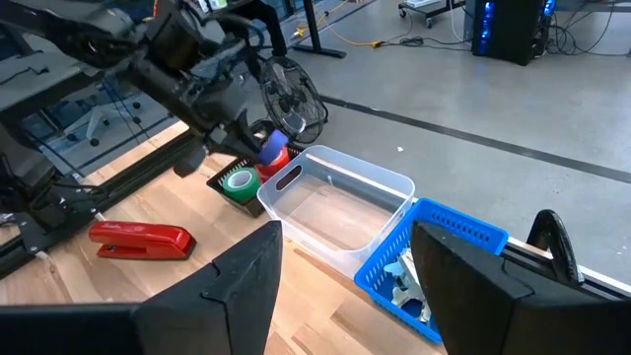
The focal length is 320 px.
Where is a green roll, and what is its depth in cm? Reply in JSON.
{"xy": [242, 181], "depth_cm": 54.7}
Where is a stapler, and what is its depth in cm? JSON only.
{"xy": [132, 240], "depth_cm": 49.9}
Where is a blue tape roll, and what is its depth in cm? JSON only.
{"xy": [274, 144], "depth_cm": 52.3}
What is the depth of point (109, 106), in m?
3.247
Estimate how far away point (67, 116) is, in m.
3.165
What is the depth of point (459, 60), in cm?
273.5
